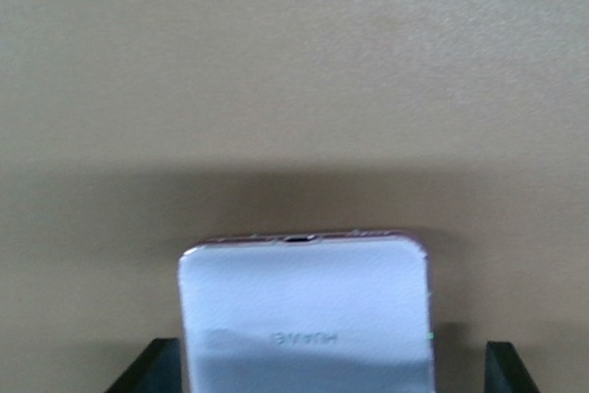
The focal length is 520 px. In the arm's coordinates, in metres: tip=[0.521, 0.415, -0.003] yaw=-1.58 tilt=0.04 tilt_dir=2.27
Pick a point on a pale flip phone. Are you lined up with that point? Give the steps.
Pale flip phone: pixel (308, 352)
Going straight down, the gripper lands at: (334, 352)
Error right in the picture ≈ -0.004 m
Error up in the picture ≈ 0.012 m
Picture right, in the arm's axes = (cos(yaw), sin(yaw)) = (cos(-1.58), sin(-1.58)) = (-0.009, -1.000)
Picture up, in the arm's axes = (-sin(yaw), cos(yaw)) = (1.000, -0.009)
Move = error right × picture right + error up × picture up = -0.004 × (-0.009, -1.000) + 0.012 × (1.000, -0.009) = (0.012, 0.004) m
Goal = tip + move = (0.521, 0.415) + (0.012, 0.004) = (0.533, 0.419) m
Distance to move = √(0.012² + 0.004²) = 0.013 m
Lined up (within 0.02 m)? 0.013 < 0.02, so yes
